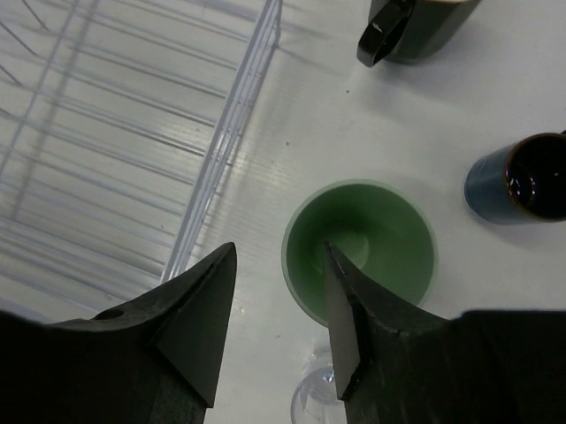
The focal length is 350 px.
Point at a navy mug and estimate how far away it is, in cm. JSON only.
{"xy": [501, 193], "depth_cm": 24.7}
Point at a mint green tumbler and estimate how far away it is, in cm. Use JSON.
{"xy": [363, 216], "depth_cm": 27.2}
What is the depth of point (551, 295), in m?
0.309
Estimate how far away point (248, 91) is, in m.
0.330
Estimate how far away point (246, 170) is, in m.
0.328
